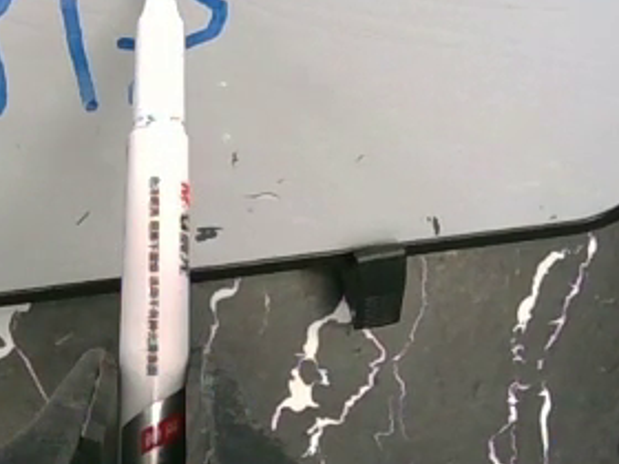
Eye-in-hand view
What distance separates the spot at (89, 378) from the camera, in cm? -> Looks like 12.6 cm.
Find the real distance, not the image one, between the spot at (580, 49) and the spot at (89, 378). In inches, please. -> That's roughly 5.0 in.
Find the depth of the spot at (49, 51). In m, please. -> Close to 0.177 m.
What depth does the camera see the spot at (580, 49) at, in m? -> The depth is 0.204 m.
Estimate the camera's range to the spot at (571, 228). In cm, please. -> Estimated at 26.7 cm.
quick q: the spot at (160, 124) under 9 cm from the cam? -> No.
